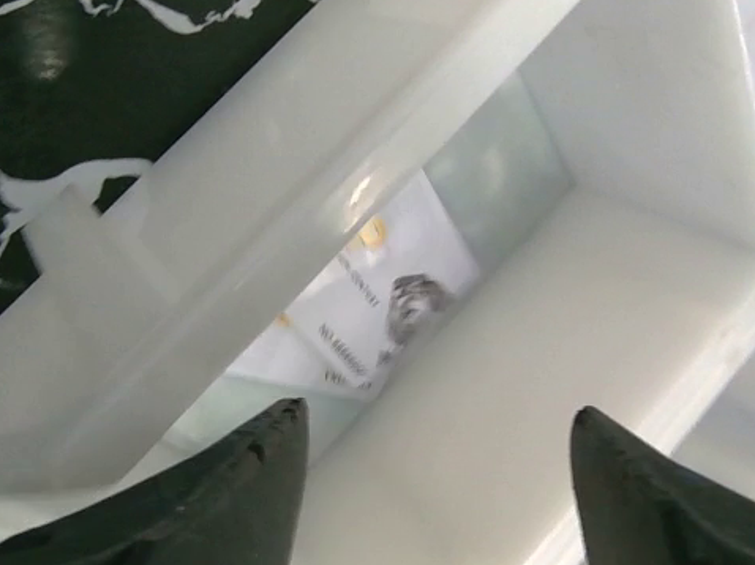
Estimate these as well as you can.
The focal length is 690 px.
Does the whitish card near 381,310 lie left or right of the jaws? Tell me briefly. Left, that's it.
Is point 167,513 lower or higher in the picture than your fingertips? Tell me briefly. Point 167,513 is lower in the picture.
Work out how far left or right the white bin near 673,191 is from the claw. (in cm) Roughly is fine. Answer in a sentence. My estimate is 6 cm right.
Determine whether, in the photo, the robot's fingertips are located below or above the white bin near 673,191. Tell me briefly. In the photo, the robot's fingertips are below the white bin near 673,191.
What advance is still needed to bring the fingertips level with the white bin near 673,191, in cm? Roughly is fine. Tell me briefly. Still 7 cm.
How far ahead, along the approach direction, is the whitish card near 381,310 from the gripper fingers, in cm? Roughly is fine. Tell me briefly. 6 cm forward.
